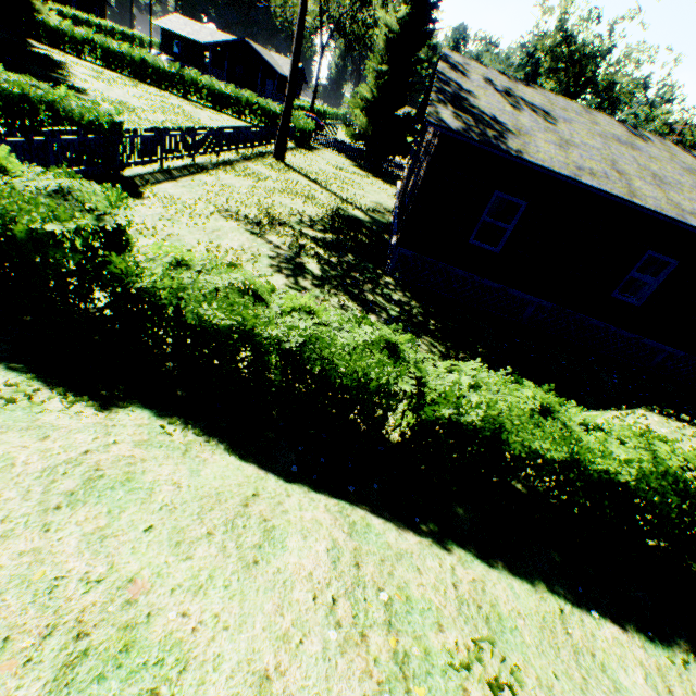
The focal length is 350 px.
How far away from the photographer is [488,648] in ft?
10.3

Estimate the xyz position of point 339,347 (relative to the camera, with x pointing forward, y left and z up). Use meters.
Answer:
(4.67, 0.11, 0.01)

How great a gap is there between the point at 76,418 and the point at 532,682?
5169 mm

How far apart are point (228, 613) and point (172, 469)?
170 centimetres

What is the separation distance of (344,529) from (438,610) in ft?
3.78

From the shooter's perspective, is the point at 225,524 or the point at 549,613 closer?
the point at 225,524

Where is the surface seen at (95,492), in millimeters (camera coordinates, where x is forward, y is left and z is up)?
(2957, 2148, -1224)

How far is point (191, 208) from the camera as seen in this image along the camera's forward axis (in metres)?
11.2

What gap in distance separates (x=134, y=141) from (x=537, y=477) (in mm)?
14814

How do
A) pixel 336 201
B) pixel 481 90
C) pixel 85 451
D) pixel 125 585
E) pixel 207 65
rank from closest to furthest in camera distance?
pixel 125 585 < pixel 85 451 < pixel 481 90 < pixel 336 201 < pixel 207 65

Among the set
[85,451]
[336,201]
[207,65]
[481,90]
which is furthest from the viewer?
[207,65]

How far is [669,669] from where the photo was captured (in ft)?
13.8

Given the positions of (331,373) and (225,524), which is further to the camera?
(331,373)

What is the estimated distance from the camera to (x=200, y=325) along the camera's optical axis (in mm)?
4652

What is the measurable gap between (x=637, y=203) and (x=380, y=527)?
32.7 feet

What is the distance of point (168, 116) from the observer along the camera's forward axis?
22094 mm

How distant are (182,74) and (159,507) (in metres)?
39.6

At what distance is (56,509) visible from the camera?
271 centimetres

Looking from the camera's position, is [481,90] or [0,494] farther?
[481,90]

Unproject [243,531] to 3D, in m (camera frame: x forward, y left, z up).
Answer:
(3.09, 0.93, -1.62)

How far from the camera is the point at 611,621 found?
4449 millimetres

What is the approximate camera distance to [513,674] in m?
2.88

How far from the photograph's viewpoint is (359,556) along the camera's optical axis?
3.50 m
